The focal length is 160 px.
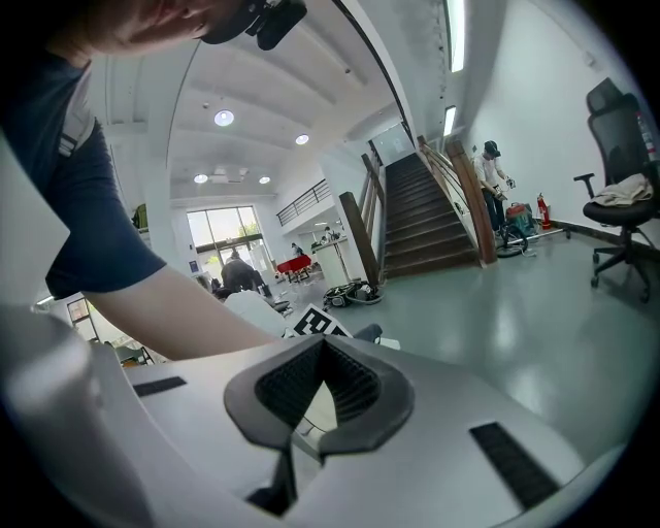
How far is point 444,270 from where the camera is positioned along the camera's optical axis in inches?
61.78

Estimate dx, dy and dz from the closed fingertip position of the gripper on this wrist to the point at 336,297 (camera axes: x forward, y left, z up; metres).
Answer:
(1.642, -0.088, -0.374)

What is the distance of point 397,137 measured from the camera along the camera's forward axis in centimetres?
566.6

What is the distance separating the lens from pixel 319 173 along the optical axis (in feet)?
20.738

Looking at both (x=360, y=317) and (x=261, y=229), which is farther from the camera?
(x=261, y=229)

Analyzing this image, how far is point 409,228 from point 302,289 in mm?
2581

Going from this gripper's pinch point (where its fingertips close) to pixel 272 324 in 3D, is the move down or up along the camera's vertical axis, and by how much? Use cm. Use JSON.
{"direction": "down", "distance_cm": 48.8}

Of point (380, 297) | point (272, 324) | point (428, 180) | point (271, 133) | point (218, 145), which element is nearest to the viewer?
point (272, 324)

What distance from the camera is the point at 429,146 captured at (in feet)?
7.748

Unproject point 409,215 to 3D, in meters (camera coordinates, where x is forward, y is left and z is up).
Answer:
(2.542, -1.425, 0.801)

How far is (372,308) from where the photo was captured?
146.5 cm

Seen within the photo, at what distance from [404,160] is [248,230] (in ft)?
24.726

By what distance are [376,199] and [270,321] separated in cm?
310.1

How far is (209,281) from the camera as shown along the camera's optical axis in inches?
210.62

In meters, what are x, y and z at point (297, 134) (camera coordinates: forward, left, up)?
(5.534, 1.362, 5.345)

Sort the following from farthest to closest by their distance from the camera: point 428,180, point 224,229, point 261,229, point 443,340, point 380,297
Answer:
point 261,229
point 224,229
point 428,180
point 380,297
point 443,340

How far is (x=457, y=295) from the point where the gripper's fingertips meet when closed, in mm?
1432

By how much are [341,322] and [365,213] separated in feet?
5.464

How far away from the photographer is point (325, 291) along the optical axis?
9.046 feet

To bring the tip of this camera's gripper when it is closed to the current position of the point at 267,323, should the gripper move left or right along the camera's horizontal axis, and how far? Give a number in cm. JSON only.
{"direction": "left", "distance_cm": 51.0}

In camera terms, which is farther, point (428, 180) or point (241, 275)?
point (428, 180)

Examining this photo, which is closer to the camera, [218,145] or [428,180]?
[428,180]

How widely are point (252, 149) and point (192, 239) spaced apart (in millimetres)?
4434

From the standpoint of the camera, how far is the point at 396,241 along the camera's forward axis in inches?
91.39

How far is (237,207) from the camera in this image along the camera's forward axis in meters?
7.192

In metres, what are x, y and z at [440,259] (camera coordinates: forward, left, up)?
(1.624, -1.317, 0.009)

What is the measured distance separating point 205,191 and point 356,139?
22.632ft
